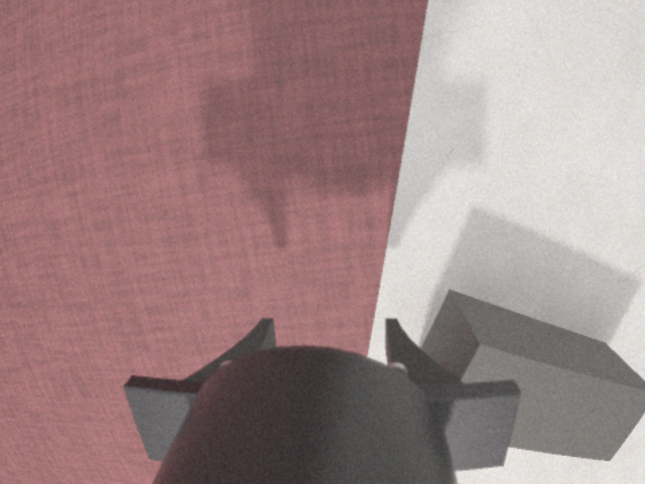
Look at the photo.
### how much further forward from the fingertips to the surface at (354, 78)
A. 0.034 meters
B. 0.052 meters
A. 0.034 meters

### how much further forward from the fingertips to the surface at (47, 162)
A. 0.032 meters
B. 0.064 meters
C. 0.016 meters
A. 0.032 meters

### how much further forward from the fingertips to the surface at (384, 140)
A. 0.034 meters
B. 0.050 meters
A. 0.034 meters

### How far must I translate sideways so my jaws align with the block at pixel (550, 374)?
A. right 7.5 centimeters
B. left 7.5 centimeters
A. right 7.5 centimeters

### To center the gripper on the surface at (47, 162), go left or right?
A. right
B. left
B. left

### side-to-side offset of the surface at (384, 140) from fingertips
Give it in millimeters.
right 20 millimeters

